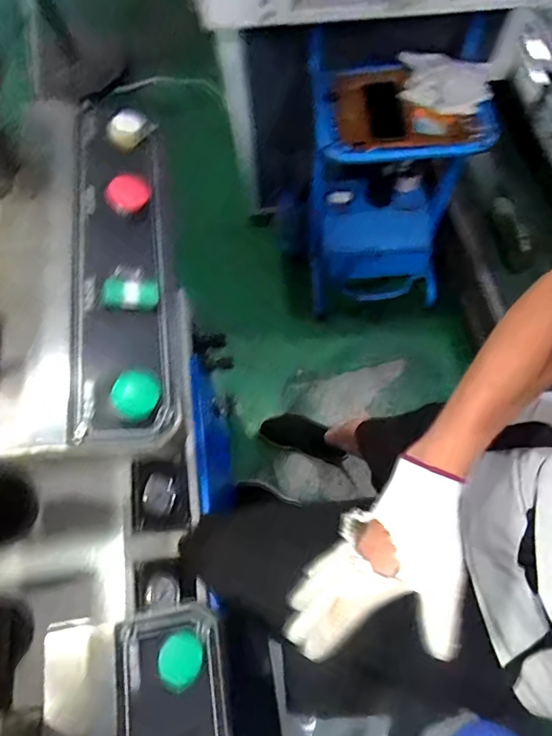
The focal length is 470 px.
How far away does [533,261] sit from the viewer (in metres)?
1.328

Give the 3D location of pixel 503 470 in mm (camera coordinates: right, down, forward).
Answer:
(247, 112, 497)

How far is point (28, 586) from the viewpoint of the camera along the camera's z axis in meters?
0.609

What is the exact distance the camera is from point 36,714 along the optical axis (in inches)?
16.69

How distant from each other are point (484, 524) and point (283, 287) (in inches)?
45.27

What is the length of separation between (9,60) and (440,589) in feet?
8.183

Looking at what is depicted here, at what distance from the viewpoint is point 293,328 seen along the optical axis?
156.1cm

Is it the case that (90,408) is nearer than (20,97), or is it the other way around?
(90,408)

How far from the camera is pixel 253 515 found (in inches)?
32.05

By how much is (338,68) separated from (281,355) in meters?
0.819

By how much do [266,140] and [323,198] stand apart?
0.880 ft

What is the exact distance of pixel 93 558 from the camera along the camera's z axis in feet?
2.069

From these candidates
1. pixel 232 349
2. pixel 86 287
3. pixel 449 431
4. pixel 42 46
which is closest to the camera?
pixel 449 431

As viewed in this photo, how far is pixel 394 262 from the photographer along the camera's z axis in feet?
4.778

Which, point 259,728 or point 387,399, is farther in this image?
point 387,399

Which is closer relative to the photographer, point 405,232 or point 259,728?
point 259,728

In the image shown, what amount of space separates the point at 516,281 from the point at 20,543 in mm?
1377

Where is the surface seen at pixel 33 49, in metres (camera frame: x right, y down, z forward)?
(-0.932, -1.230, 1.900)

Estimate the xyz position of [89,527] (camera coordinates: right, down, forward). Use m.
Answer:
(-0.245, 0.211, 0.637)

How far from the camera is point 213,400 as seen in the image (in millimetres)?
956

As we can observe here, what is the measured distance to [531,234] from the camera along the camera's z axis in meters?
1.305

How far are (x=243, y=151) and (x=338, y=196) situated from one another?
0.382 metres

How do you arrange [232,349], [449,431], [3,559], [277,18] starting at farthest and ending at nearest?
[232,349] → [277,18] → [3,559] → [449,431]
